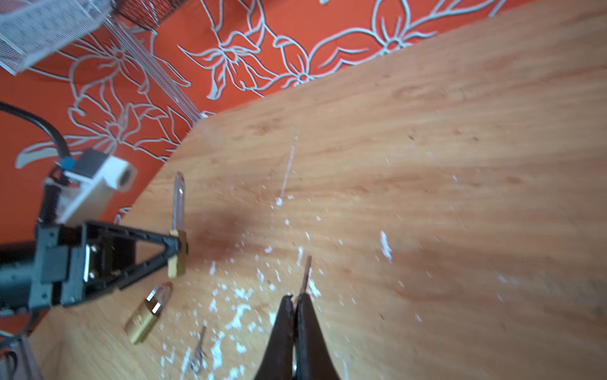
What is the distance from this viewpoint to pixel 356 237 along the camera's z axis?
250 mm

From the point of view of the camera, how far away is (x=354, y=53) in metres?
0.51

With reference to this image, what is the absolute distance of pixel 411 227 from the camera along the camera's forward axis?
0.23m

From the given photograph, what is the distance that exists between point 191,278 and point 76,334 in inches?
11.01

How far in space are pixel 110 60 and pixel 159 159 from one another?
1.015 feet

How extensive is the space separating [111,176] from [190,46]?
0.58m

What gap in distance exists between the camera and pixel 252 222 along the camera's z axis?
35.1 cm

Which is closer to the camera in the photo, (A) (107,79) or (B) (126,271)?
(B) (126,271)

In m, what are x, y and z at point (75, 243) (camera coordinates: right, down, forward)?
(-0.201, 0.052, 0.194)

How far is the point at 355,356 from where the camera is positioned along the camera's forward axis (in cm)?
18.6

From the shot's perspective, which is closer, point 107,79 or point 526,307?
point 526,307

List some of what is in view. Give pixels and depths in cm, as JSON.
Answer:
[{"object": "loose key", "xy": [199, 352], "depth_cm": 25.9}, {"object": "small brass padlock", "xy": [148, 313], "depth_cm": 31.9}]

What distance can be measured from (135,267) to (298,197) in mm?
212

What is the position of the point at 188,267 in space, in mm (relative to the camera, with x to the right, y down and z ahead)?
(-182, 134, 360)

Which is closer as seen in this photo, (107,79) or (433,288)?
(433,288)

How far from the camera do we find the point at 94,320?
0.40 metres

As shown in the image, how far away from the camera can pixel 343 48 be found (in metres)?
0.51

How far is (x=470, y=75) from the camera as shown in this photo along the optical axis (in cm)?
31.4
